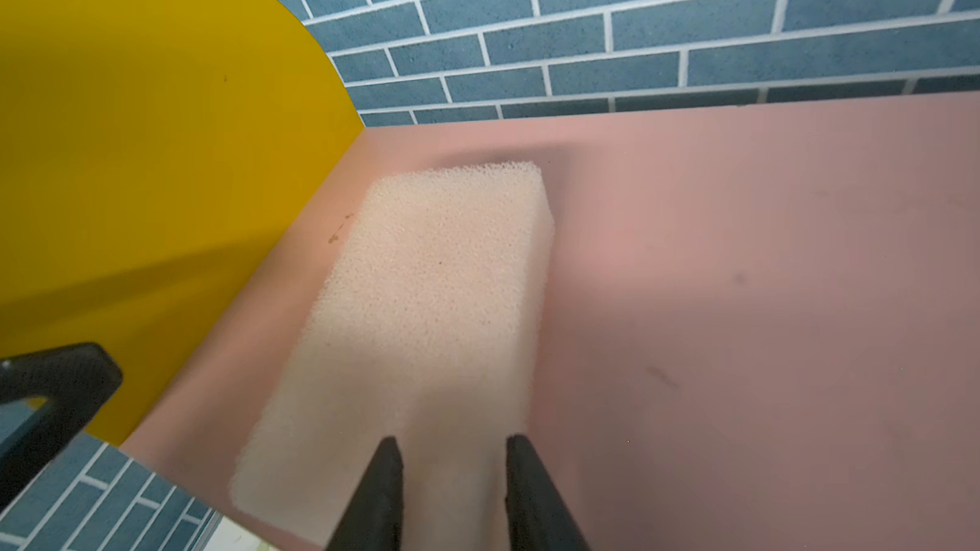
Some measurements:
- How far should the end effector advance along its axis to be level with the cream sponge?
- 27 mm
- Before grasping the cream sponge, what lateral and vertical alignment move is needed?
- 9 mm left, then 2 mm up
